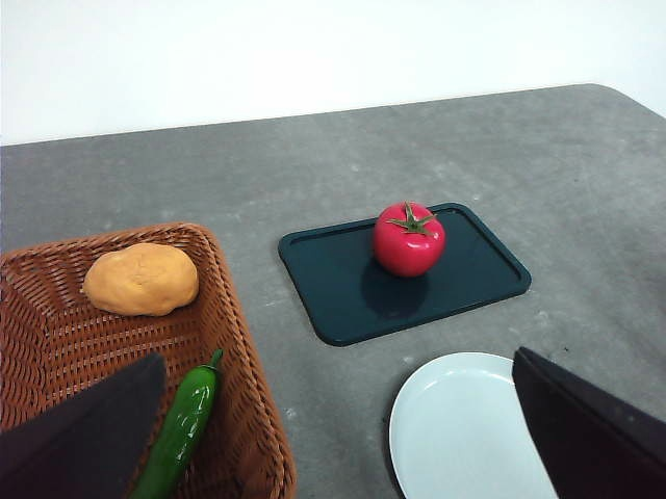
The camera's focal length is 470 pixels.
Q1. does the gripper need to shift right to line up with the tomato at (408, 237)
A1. Yes.

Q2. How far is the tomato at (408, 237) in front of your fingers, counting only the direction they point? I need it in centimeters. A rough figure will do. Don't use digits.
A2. Thirty-six centimetres.

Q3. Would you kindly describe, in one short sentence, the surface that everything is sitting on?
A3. The things are sitting on a grey tabletop.

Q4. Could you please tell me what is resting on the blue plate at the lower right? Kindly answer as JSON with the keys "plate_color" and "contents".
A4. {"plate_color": "white, not blue", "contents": "nothing visible"}

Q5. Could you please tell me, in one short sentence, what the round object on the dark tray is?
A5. It is a red tomato with a green stem top.

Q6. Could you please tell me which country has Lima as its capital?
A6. Peru

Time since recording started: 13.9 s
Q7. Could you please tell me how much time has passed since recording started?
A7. 13.9 s

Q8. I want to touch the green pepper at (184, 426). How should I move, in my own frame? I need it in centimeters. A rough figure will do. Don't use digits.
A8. Left eleven centimetres / down seventeen centimetres / forward seventeen centimetres.

